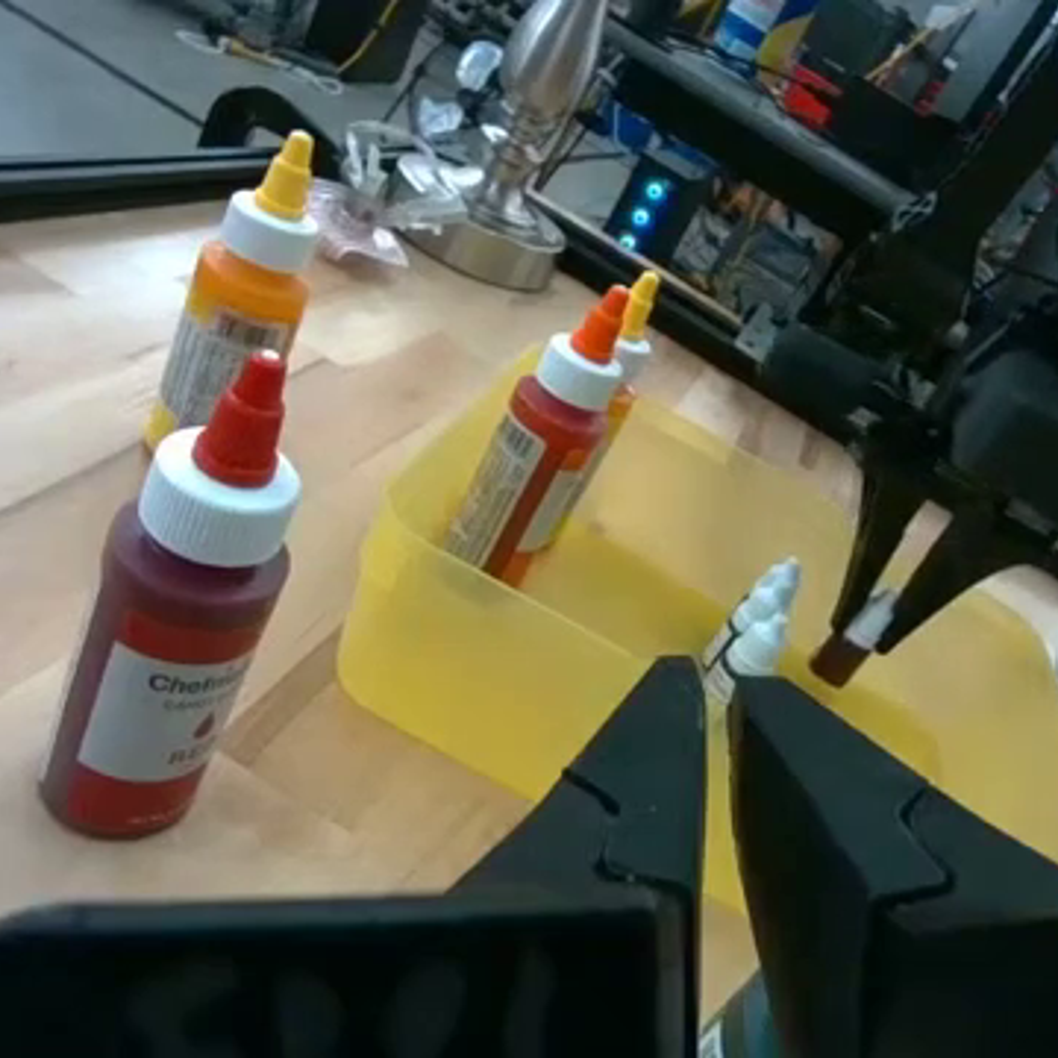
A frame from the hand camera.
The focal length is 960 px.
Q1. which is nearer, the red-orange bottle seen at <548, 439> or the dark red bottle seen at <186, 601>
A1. the dark red bottle

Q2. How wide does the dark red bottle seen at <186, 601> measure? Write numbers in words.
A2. three centimetres

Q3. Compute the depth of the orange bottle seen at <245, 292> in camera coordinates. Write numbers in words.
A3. thirty-one centimetres

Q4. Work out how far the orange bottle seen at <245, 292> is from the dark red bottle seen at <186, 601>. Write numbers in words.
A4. sixteen centimetres

